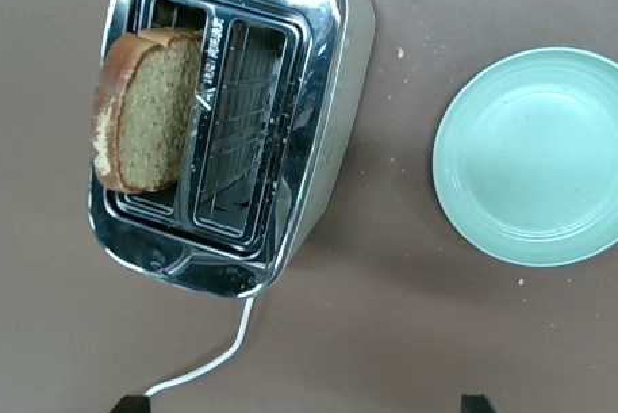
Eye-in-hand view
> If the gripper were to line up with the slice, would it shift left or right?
left
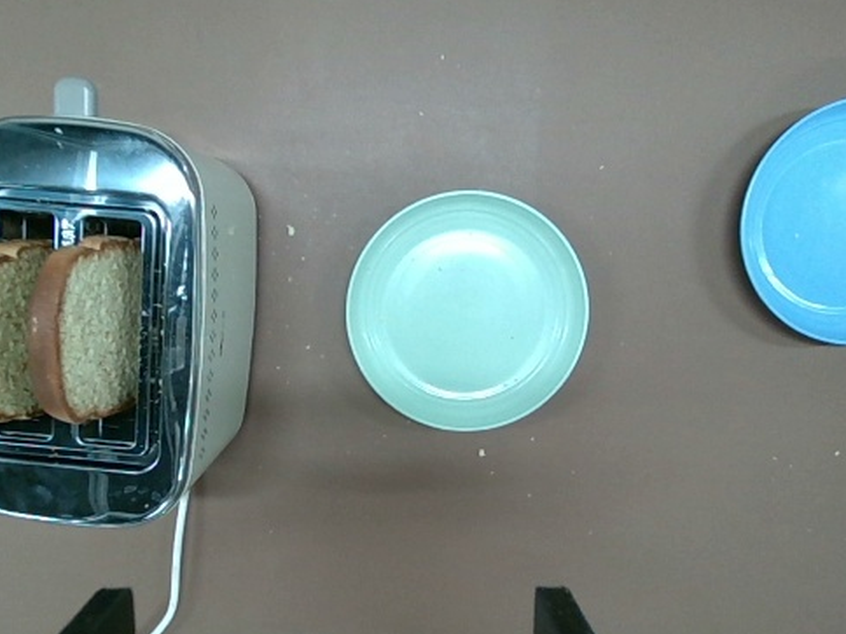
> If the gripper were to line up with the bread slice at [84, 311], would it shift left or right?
left
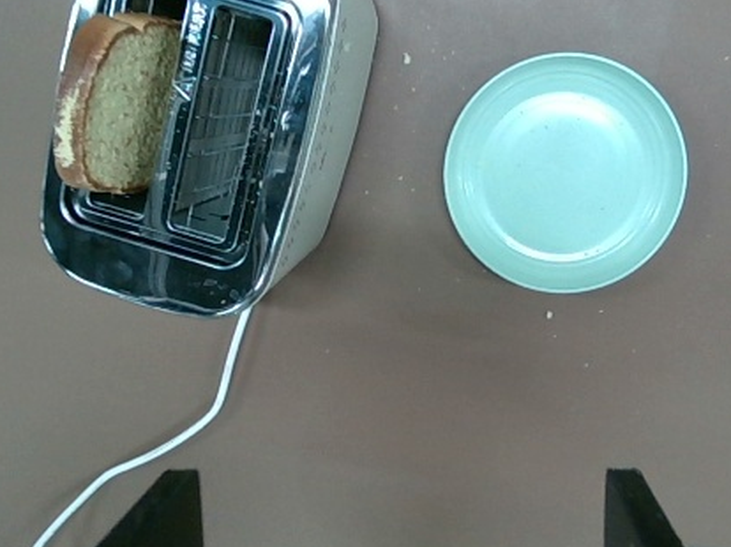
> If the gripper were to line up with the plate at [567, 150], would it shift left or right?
right
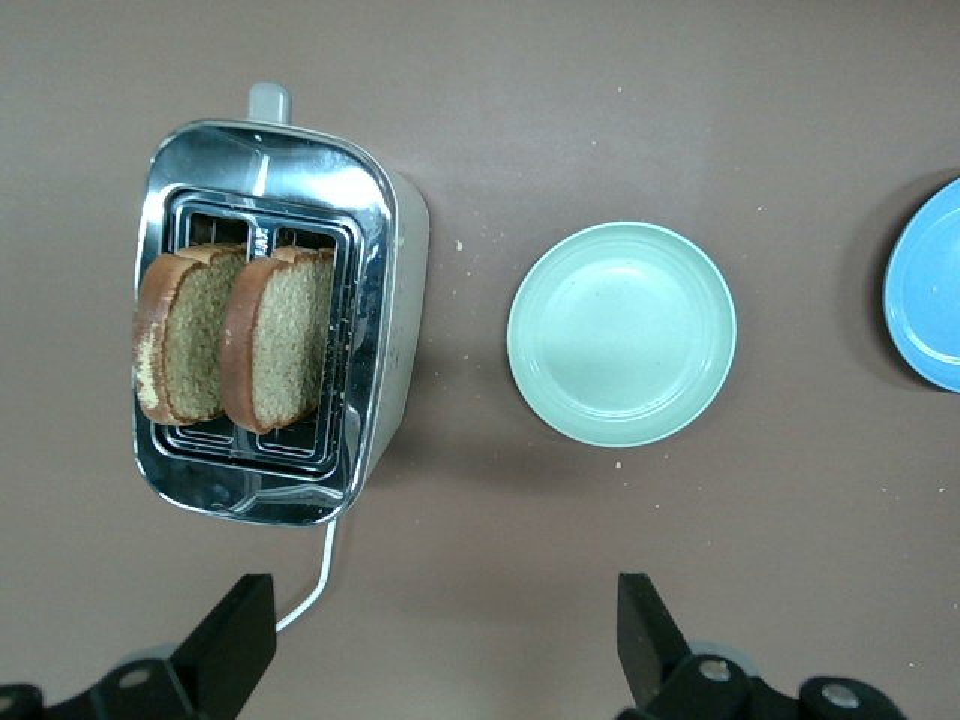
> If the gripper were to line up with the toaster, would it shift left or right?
left
